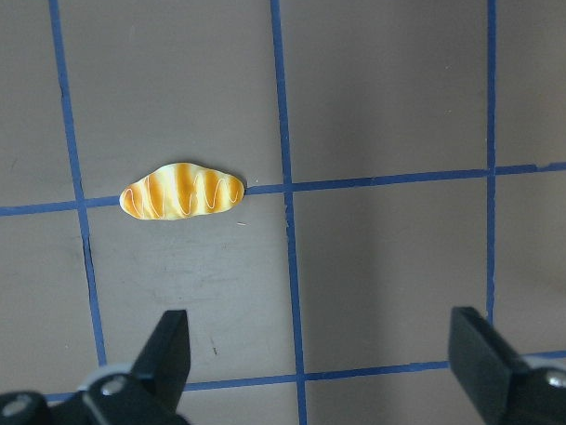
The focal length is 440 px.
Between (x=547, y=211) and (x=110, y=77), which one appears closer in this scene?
(x=110, y=77)

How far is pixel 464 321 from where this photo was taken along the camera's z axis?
13.2 cm

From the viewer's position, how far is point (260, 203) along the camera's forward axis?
20.17 inches

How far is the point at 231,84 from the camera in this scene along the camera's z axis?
49.0 centimetres

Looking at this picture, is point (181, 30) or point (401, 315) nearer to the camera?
point (181, 30)

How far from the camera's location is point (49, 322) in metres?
0.530

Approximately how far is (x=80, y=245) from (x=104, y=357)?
14.4 centimetres

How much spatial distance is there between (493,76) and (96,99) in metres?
0.452

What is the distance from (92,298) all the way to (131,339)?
0.070 meters

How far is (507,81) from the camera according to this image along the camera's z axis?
495 millimetres

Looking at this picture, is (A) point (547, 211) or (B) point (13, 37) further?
(A) point (547, 211)

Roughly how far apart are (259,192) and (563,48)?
385 mm

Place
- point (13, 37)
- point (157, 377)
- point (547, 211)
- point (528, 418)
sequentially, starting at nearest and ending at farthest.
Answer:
point (528, 418)
point (157, 377)
point (13, 37)
point (547, 211)

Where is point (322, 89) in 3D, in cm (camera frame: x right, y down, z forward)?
(4.4, -13.9, 49.3)

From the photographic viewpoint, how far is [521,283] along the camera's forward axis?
535 mm

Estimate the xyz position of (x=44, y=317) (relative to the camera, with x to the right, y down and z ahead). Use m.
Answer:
(-0.289, 0.127, 0.529)

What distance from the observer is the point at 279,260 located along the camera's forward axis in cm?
52.4

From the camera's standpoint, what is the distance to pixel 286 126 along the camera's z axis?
1.637ft

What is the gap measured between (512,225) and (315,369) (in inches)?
11.82

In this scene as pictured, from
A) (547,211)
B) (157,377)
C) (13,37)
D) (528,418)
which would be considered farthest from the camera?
(547,211)

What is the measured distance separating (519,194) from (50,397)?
62.7 cm

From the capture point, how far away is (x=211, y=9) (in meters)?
0.477

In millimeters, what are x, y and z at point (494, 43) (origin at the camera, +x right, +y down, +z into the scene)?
(240, -192, 488)
